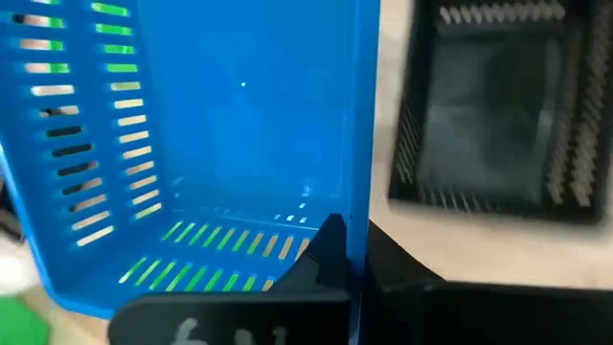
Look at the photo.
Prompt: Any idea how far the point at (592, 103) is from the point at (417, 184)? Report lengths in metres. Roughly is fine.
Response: Estimated: 0.12 metres.

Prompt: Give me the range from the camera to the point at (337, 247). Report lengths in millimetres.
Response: I'd estimate 78 millimetres.

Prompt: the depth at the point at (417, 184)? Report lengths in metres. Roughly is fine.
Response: The camera is 0.24 metres from the point at (417, 184).

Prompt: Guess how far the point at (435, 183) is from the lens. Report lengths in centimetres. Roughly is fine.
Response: Roughly 24 centimetres.

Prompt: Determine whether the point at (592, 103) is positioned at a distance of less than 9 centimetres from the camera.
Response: nope

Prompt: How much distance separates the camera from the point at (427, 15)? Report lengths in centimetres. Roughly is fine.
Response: 23 centimetres from the camera.

